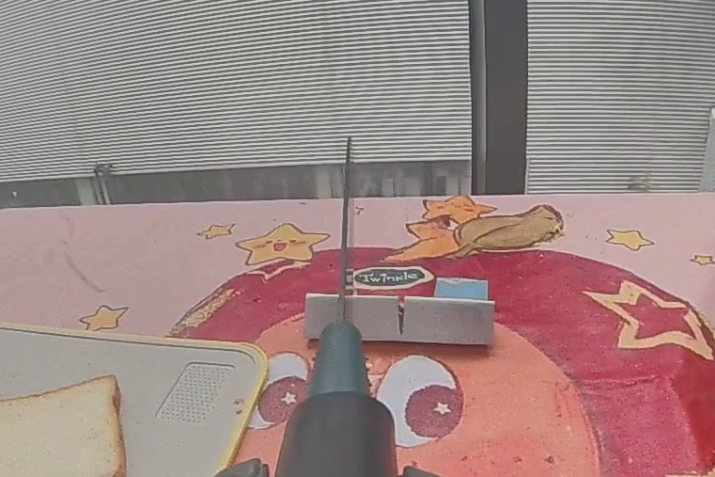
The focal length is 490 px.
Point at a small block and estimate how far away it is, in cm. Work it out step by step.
Pixel: (433, 320)
Endpoints: (403, 319), (494, 323)
Span in the image = sqrt((494 - 403)^2 + (323 - 319)^2) = 91 px
Real span: about 5.4 cm
Distance from the camera = focal length * real span / span in the image = 490 * 5.4 / 91 = 29.1 cm
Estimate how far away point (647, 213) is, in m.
0.423
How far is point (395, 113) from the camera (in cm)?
91.0
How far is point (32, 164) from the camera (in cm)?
112.2
